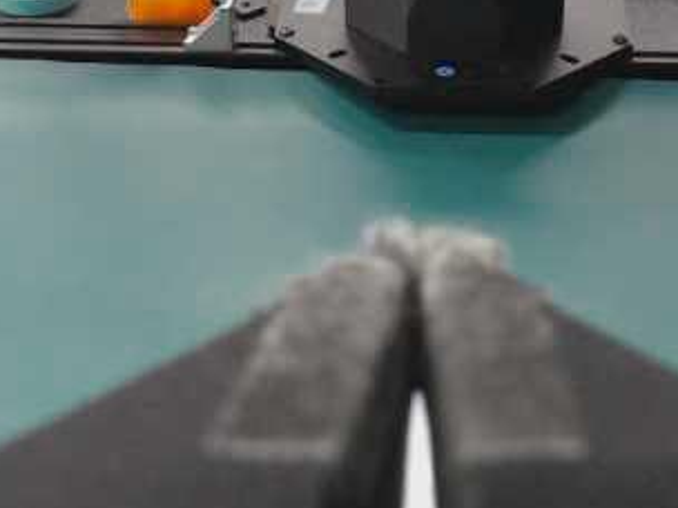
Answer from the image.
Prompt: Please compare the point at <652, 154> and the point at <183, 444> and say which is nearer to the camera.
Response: the point at <183, 444>

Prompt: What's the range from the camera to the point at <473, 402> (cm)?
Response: ~9.9cm

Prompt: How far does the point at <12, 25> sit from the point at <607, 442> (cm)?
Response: ~80.8cm

